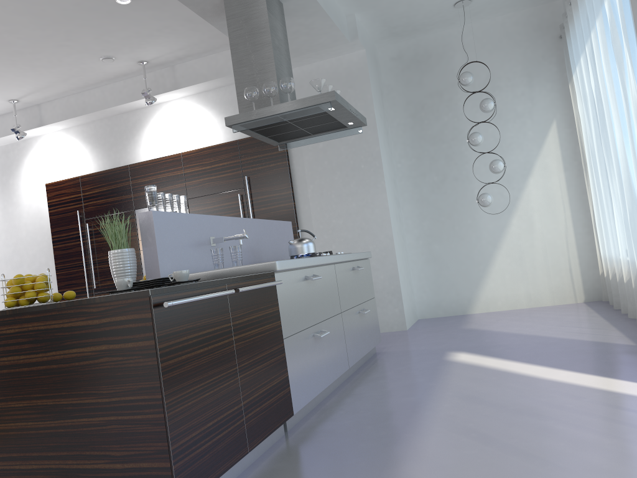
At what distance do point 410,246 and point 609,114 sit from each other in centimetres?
295

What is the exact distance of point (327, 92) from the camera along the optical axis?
405cm

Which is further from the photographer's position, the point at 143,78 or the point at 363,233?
the point at 143,78

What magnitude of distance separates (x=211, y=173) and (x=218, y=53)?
1430 mm

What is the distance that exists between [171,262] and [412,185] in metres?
4.29

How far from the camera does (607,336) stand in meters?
4.24

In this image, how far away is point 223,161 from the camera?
677 cm

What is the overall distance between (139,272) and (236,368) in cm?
516

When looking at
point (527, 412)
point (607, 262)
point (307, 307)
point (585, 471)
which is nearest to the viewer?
point (585, 471)

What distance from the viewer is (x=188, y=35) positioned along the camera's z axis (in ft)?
19.5

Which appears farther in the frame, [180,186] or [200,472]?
[180,186]

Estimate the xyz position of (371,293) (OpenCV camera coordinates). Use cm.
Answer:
(47, 48, 488)

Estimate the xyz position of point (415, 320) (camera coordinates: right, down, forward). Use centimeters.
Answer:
(119, 100, 673)

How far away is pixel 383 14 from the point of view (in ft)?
20.0

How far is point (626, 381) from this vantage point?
2.98 metres

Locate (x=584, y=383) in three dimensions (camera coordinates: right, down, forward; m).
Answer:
(1.47, 0.80, 3.05)

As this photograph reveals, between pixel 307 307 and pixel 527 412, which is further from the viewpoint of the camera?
pixel 307 307

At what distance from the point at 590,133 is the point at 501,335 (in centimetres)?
221

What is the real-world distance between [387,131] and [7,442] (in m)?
5.59

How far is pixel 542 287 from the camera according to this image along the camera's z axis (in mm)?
6473

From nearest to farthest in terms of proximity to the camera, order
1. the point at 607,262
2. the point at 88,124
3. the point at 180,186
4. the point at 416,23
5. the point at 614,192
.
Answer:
1. the point at 614,192
2. the point at 607,262
3. the point at 416,23
4. the point at 180,186
5. the point at 88,124

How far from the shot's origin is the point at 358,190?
20.6 ft

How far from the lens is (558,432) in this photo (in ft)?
7.74
